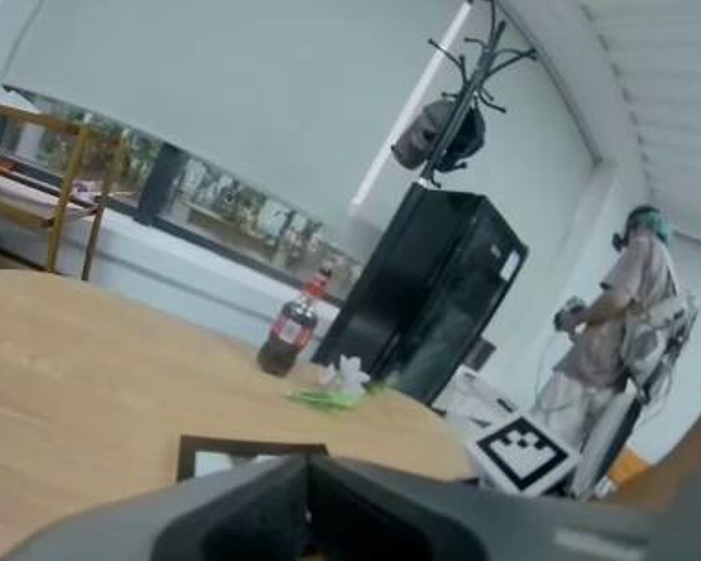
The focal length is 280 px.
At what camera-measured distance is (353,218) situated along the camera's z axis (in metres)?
1.29

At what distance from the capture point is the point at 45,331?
18.0 cm

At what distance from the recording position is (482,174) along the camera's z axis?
1.50 metres

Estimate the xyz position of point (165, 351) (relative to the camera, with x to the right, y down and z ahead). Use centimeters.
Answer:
(-22.8, 8.5, 28.7)

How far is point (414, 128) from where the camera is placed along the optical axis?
87.0cm

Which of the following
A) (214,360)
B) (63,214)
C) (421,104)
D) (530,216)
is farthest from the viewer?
(530,216)

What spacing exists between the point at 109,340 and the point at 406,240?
864 mm

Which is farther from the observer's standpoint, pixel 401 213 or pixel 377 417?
pixel 401 213

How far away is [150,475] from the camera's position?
0.458 feet

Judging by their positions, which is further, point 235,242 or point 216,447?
point 235,242

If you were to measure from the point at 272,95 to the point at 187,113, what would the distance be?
0.33 m

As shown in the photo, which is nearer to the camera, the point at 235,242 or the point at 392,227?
the point at 392,227

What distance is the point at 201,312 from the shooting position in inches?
37.22

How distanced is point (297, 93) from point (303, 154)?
0.25 meters

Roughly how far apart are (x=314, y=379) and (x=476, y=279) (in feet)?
2.29

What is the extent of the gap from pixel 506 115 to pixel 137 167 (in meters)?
1.91

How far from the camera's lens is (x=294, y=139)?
1.07 metres

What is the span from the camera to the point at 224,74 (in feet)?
2.89

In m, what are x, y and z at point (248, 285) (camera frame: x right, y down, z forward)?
(-0.380, 0.012, 0.991)

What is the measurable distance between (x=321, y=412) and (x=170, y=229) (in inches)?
41.49

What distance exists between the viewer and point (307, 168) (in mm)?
1134

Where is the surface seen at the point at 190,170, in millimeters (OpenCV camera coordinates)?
(-646, -484, 1020)

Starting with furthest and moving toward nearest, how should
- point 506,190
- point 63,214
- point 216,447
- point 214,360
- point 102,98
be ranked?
point 506,190 → point 102,98 → point 63,214 → point 214,360 → point 216,447
